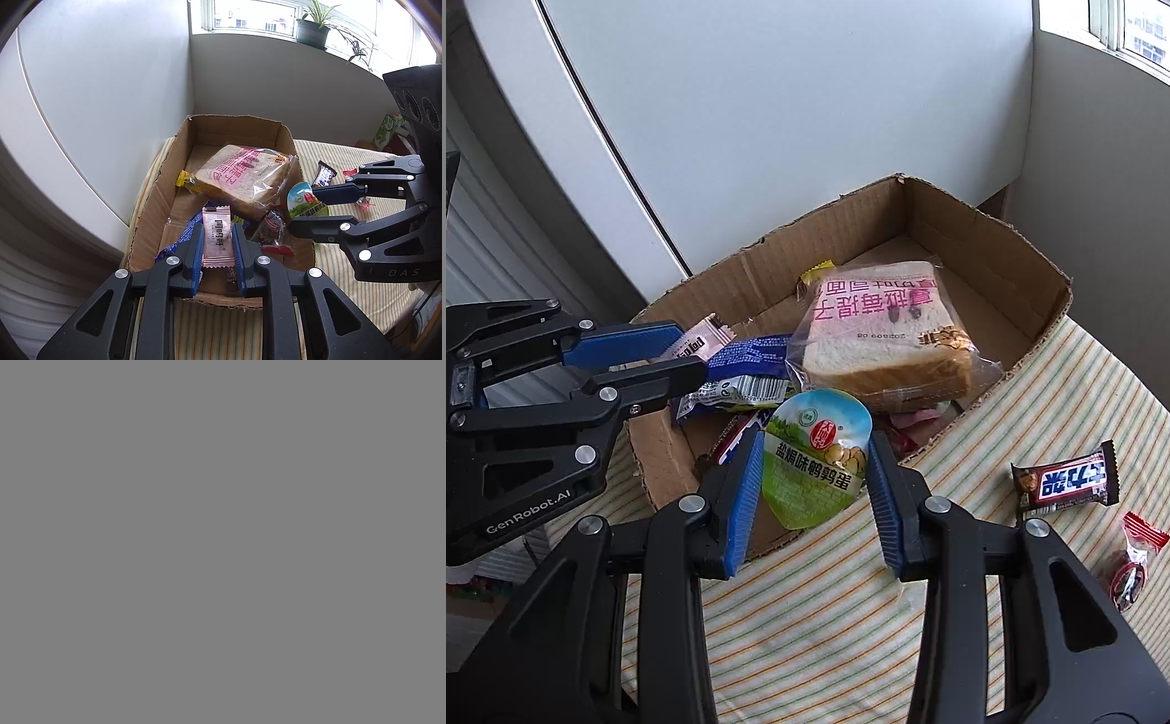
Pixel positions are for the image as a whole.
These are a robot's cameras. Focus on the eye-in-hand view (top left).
Please determine whether the bagged bread slice at <242, 180> is closer to the camera than the cardboard box at <176, 155>.
Options: No | Yes

Yes

Which one's nearer, the chocolate bar at <326, 174> or the pink wrapped snack at <217, 238>?
Options: the chocolate bar | the pink wrapped snack

the pink wrapped snack

Is the striped cloth at <345, 155> farther from the camera than the green quail-egg pack at <303, 200>, or is it the other way around?
Options: the striped cloth | the green quail-egg pack

the striped cloth

If I'm looking through this camera, how far away is the spot at <250, 274>?
Options: 3 inches | 10 inches | 6 inches | 4 inches

3 inches

depth of the spot at <108, 90>
Options: 3 inches | 9 inches | 6 inches | 15 inches

6 inches

